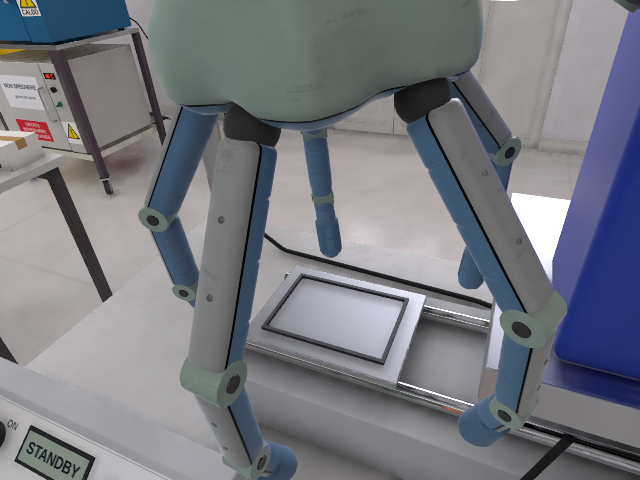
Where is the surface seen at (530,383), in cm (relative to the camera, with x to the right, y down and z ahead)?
(6.7, 4.5, 13.5)

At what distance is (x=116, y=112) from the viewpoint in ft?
9.37

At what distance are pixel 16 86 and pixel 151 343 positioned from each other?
281.6cm

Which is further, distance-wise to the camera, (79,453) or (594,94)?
(594,94)

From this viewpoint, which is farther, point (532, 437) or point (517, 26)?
point (517, 26)

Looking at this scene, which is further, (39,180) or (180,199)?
(39,180)

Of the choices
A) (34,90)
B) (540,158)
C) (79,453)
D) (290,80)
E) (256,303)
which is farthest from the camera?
(540,158)

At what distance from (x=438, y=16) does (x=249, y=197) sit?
0.200ft

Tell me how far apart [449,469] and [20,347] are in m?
1.90

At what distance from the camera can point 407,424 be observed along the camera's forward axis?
0.41 metres

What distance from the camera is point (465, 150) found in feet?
0.36

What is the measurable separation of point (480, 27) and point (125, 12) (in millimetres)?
3219

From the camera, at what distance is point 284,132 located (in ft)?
12.09

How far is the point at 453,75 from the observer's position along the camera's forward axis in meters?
0.11

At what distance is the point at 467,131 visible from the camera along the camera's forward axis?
4.36 inches

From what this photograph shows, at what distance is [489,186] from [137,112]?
10.873 ft

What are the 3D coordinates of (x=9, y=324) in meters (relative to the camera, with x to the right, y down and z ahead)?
(-1.348, 0.367, 1.854)

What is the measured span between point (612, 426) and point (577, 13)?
120.30 inches

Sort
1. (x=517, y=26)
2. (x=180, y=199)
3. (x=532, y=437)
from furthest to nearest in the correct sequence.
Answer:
(x=517, y=26) > (x=532, y=437) > (x=180, y=199)

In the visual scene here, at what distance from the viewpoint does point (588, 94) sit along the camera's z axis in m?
2.77

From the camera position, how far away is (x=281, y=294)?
0.54 metres

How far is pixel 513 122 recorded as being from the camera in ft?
10.08

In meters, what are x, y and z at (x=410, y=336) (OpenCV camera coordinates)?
(0.099, 0.105, 0.465)
